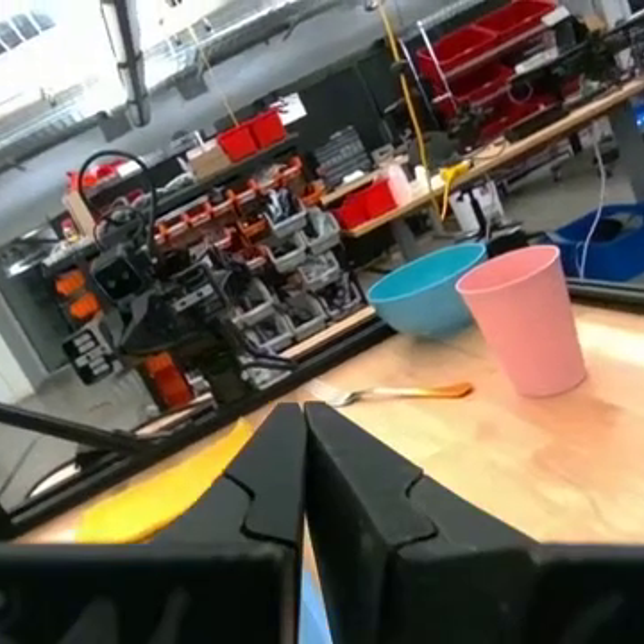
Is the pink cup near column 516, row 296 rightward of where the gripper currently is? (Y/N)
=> Y
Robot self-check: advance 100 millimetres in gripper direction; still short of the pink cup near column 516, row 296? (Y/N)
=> Y
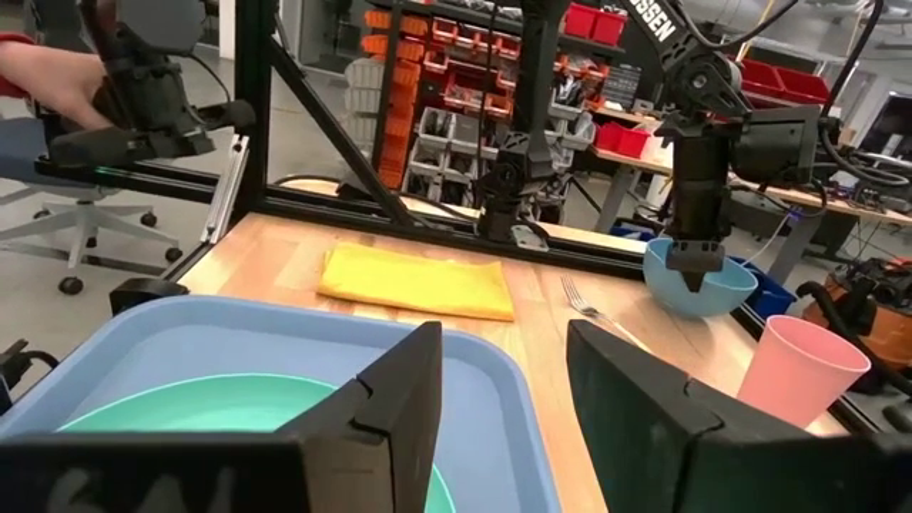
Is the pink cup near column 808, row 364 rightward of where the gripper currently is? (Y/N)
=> Y
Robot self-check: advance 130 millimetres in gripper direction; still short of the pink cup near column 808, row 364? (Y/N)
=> Y
